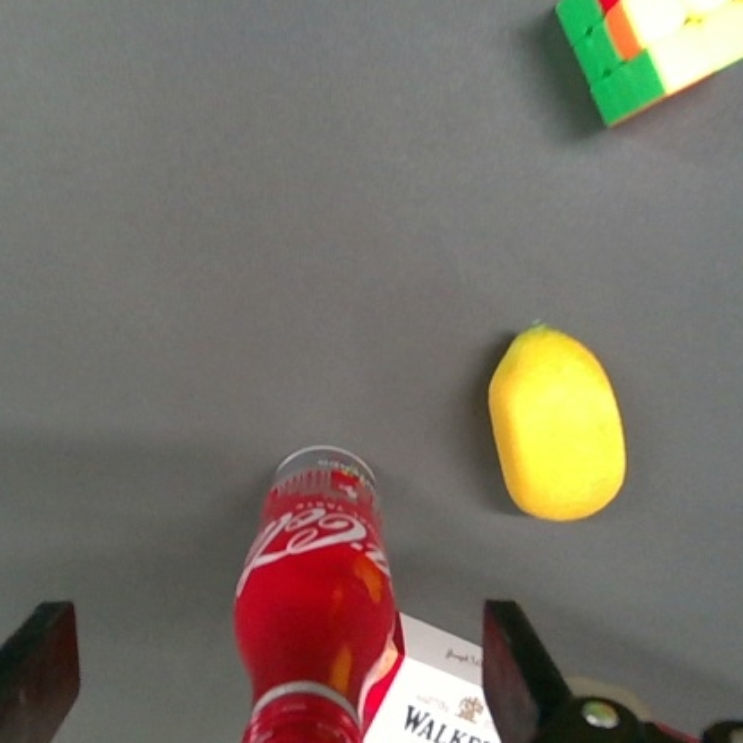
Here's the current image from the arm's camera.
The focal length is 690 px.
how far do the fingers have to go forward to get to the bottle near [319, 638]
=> 2.7 centimeters
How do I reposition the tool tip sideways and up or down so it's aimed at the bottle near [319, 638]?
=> right by 1.0 centimeters, down by 2.0 centimeters
